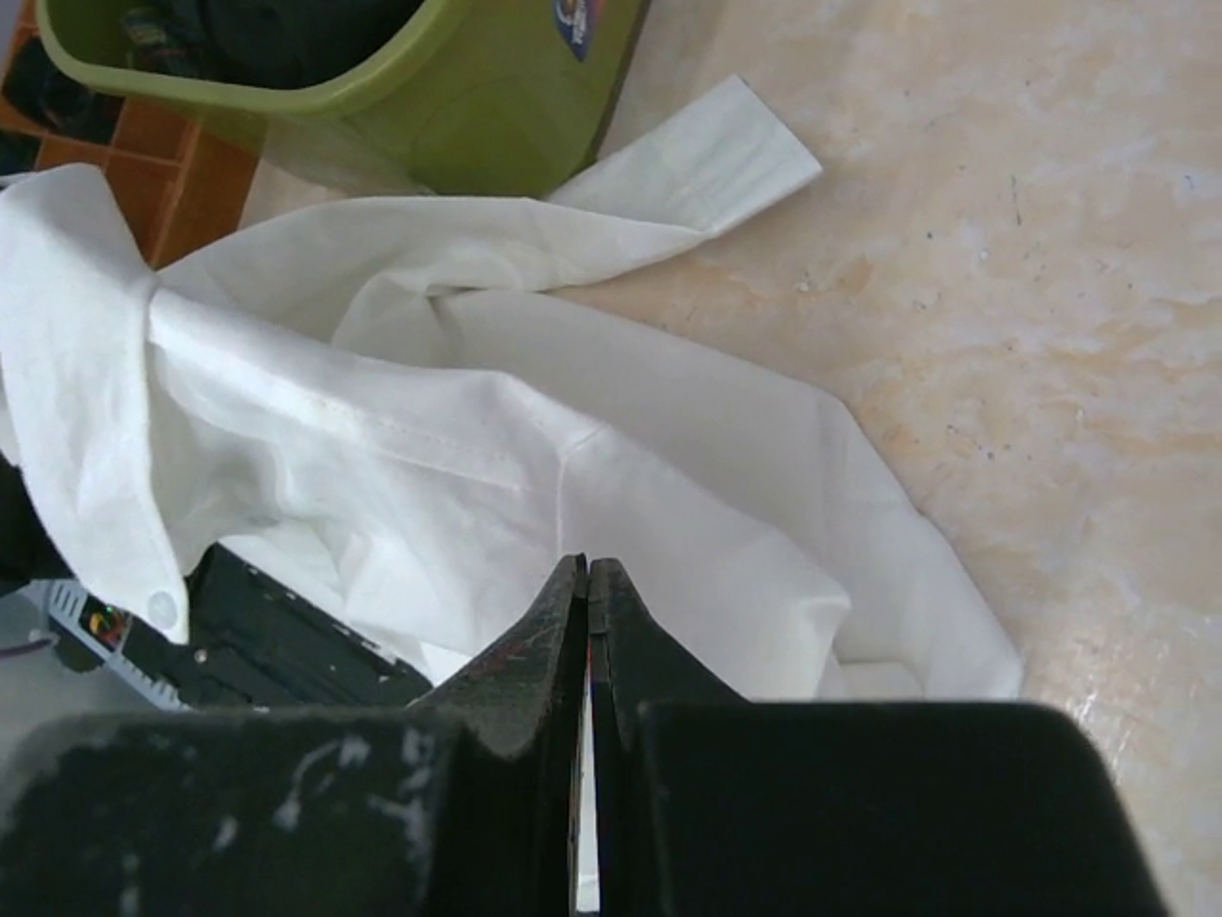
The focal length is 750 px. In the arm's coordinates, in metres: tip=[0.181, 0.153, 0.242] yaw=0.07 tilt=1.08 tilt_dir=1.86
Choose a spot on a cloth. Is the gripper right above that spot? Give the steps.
Cloth: at (401, 440)
Spot straight below the gripper: (675, 572)
Gap right in the image ≈ -0.048 m
Gap up in the image ≈ 0.029 m
Image right, in the arm's axes = (cos(yaw), sin(yaw)) = (cos(0.07), sin(0.07)) = (0.998, 0.070)
Image up, in the arm's axes = (-sin(yaw), cos(yaw)) = (-0.070, 0.998)
Move = gap right * image right + gap up * image up = -0.048 * (0.998, 0.070) + 0.029 * (-0.070, 0.998) = (-0.050, 0.026) m
Target = tip + move = (0.181, 0.153) + (-0.050, 0.026) = (0.131, 0.179) m
Length of the move = sqrt((-0.050)^2 + 0.026^2) = 0.056 m
Lined up (within 0.02 m)? 0.056 >= 0.02, so no
